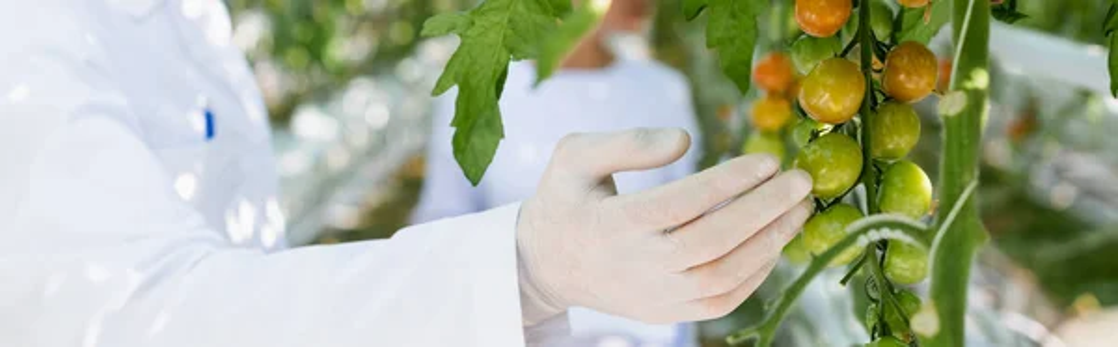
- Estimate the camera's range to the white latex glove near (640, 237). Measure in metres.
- I'd estimate 1.014 m.
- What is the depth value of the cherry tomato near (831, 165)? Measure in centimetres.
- About 91.0 cm.
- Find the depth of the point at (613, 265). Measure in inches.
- I'd estimate 40.8 in.
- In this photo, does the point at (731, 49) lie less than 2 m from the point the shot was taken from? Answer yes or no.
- yes
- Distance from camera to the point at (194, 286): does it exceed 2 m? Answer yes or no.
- no
